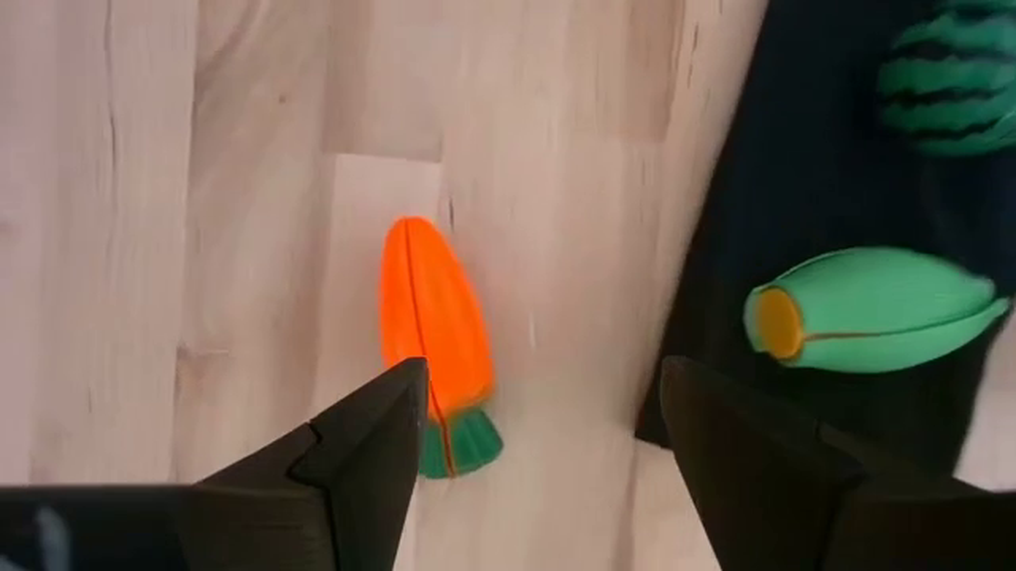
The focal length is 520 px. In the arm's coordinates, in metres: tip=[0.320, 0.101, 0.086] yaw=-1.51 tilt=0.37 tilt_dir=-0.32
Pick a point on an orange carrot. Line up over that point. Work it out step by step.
Orange carrot: at (432, 337)
Spot straight below the gripper: (496, 331)
Error right in the picture ~ -0.025 m
Error up in the picture ~ 0.001 m
Picture right, in the arm's axes = (cos(yaw), sin(yaw)) = (cos(-1.51), sin(-1.51)) = (0.061, -0.998)
Picture up, in the arm's axes = (-sin(yaw), cos(yaw)) = (0.998, 0.061)
Move = error right * picture right + error up * picture up = -0.025 * (0.061, -0.998) + 0.001 * (0.998, 0.061) = (-0.001, 0.025) m
Goal = tip + move = (0.320, 0.101) + (-0.001, 0.025) = (0.319, 0.126) m
Distance to move = sqrt((-0.001)**2 + 0.025**2) = 0.025 m
Already lined up (within 0.02 m)? 0.025 >= 0.02, so no
